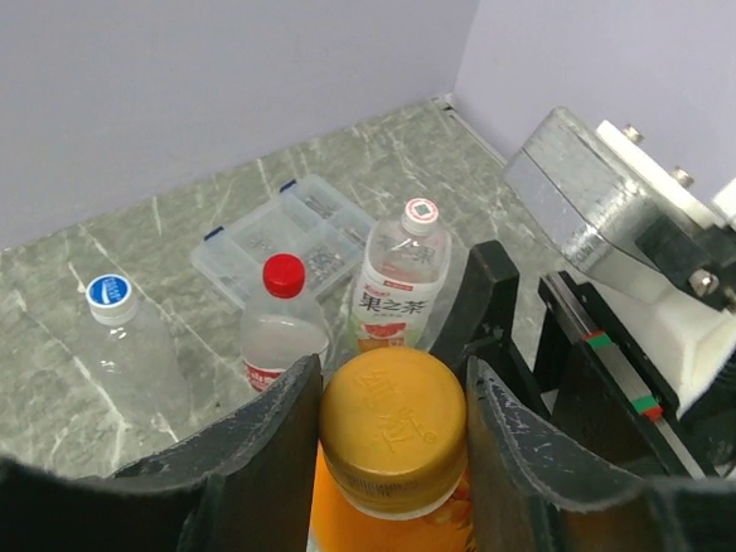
If the white-labelled bottle seen at (x=401, y=277) were shoved sideways into the red cap seen at (x=282, y=270), which side of the white-labelled bottle seen at (x=401, y=277) would take the hit, right or left, as the camera sees it?
Left.
Which side of the white-labelled bottle seen at (x=401, y=277) is the red cap seen at (x=282, y=270) not on, right or left?
Right.
